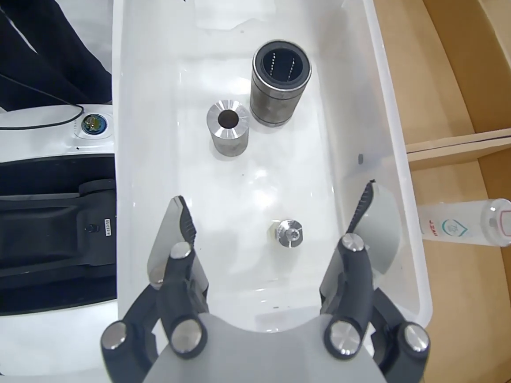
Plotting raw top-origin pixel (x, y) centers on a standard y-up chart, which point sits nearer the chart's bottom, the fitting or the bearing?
the bearing

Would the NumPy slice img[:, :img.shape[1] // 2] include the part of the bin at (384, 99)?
no

